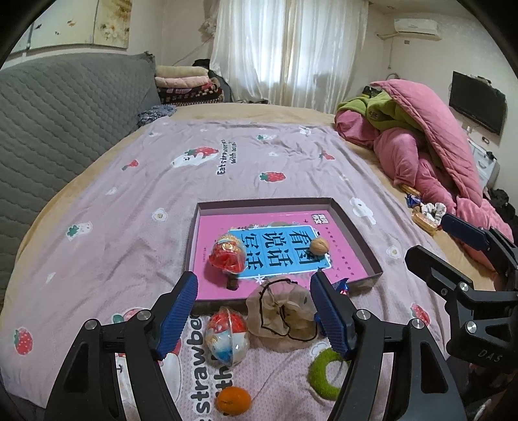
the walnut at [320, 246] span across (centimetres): 3.4
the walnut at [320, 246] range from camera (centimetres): 32.2
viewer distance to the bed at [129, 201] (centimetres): 41.9
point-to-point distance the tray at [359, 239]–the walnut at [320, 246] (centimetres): 9.0
